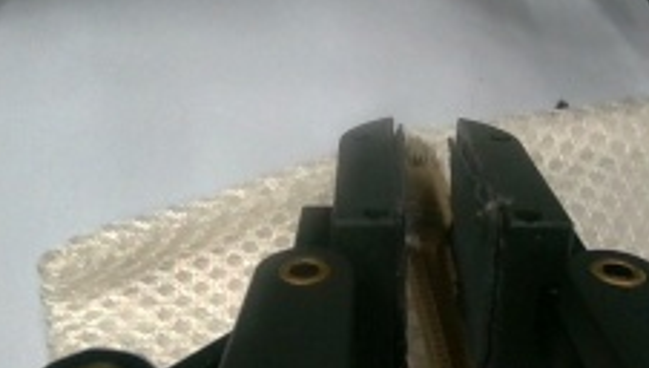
[request] Which one's further back, pixel column 638, row 277 or pixel column 343, row 10? Use a full sentence.
[reply] Between pixel column 638, row 277 and pixel column 343, row 10, the more distant from the lens is pixel column 343, row 10.
[request] From where the camera stands, is pixel column 1, row 297 or pixel column 7, row 4 closer? Use a full sentence.
[reply] Of pixel column 1, row 297 and pixel column 7, row 4, the camera is closer to pixel column 1, row 297.
[request] Checking: how far is pixel column 343, row 70 from pixel column 7, row 4? Use a full sentence.
[reply] Pixel column 343, row 70 and pixel column 7, row 4 are 93 mm apart.
[request] Camera distance of pixel column 124, row 79? Use a full sentence.
[reply] The camera depth at pixel column 124, row 79 is 151 mm.
[request] Please compute the straight-line distance between pixel column 124, row 79 and pixel column 1, row 297. Use a full sentence.
[reply] A straight line from pixel column 124, row 79 to pixel column 1, row 297 would be 55 mm long.
[request] Say the depth of pixel column 343, row 70. Use a full sentence.
[reply] The camera sees pixel column 343, row 70 at a depth of 145 mm.
